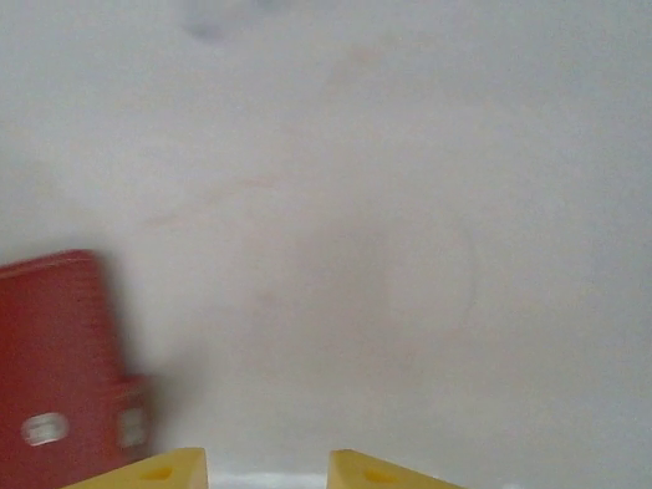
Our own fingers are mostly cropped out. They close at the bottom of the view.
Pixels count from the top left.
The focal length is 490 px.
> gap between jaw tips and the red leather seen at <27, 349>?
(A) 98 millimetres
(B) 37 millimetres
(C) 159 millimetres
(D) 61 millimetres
A
